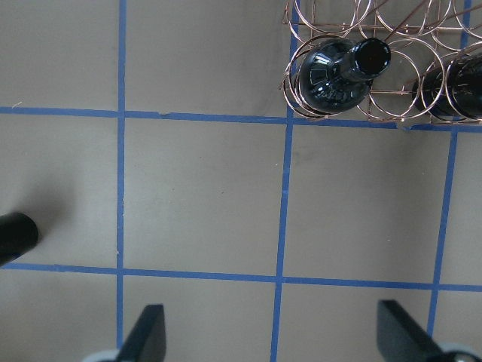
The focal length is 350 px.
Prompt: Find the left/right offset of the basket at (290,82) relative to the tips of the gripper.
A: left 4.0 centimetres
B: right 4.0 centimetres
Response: B

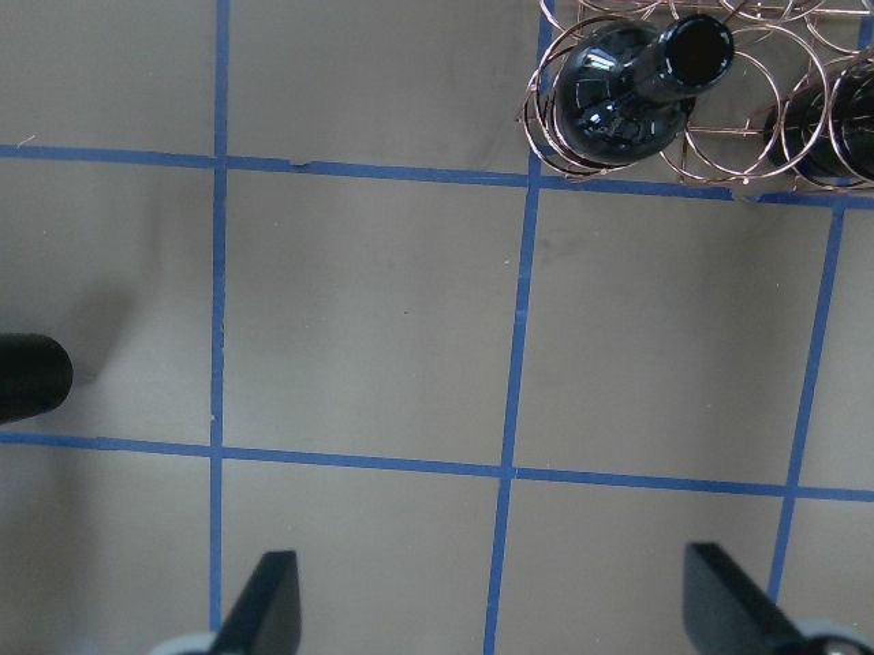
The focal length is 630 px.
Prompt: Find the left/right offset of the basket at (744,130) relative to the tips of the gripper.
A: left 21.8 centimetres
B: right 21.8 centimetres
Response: B

